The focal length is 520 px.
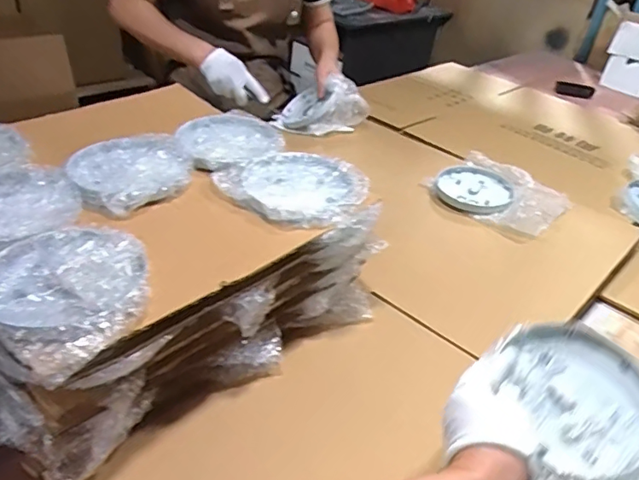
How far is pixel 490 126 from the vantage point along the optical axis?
3.795ft

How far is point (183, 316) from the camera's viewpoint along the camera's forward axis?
46.2cm

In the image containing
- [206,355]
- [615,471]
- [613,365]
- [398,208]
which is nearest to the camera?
[615,471]

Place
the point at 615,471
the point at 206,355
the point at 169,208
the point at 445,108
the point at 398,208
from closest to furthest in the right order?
the point at 615,471 → the point at 206,355 → the point at 169,208 → the point at 398,208 → the point at 445,108

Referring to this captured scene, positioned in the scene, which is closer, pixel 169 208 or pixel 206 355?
pixel 206 355

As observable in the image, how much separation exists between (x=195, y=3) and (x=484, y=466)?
101.9 cm

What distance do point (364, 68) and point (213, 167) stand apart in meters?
1.38

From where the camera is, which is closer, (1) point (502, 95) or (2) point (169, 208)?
(2) point (169, 208)

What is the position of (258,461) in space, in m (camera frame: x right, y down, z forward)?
(-0.065, 0.234, 0.550)

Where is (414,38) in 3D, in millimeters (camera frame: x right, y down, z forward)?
(348, -737, 1899)

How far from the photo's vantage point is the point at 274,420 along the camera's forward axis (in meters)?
0.57

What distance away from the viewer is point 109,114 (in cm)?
77.0

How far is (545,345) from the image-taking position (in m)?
0.48

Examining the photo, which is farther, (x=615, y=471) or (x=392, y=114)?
(x=392, y=114)

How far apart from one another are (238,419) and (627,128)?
1129 millimetres

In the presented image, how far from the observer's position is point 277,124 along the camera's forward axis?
1.08 meters

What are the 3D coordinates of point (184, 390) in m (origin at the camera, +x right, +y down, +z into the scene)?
(-0.140, 0.156, 0.540)

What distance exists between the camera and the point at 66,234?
1.629ft

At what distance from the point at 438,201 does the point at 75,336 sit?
0.63 meters

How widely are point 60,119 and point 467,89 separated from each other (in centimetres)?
99.1

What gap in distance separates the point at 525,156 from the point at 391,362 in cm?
63.7

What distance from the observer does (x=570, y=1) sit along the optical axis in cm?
163.1

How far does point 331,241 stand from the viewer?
57.2 cm
